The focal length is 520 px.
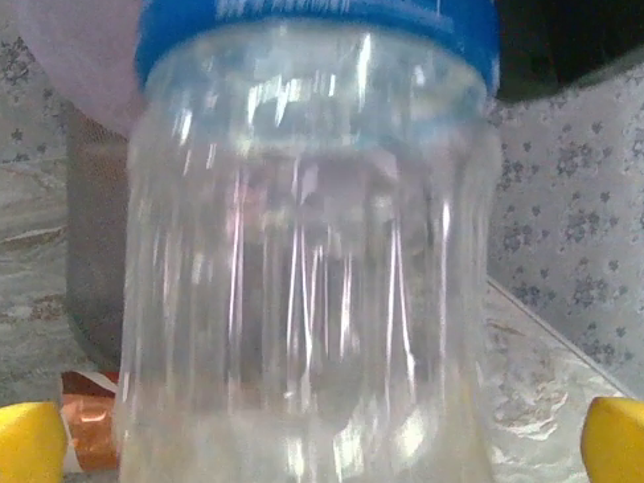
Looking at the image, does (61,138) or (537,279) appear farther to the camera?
(537,279)

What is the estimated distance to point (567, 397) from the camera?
548 mm

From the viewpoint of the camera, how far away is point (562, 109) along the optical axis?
649 mm

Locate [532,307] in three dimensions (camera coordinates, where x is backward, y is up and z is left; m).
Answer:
(-0.734, -0.093, -0.296)

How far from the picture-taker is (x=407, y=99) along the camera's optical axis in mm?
73

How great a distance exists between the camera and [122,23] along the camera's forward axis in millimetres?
225

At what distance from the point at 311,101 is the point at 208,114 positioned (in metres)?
0.01

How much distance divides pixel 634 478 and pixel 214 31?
0.301ft

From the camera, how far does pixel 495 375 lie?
53.5 cm

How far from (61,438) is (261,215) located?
2.41 inches

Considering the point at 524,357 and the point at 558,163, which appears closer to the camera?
the point at 524,357

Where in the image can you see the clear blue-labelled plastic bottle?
(307, 314)

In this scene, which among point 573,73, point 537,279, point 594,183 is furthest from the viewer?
point 537,279

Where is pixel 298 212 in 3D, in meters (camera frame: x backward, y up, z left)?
(-0.070, 0.004, 0.003)

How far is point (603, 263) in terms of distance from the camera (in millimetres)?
658

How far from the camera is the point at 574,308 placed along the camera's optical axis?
2.279 feet

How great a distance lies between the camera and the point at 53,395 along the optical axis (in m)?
0.36
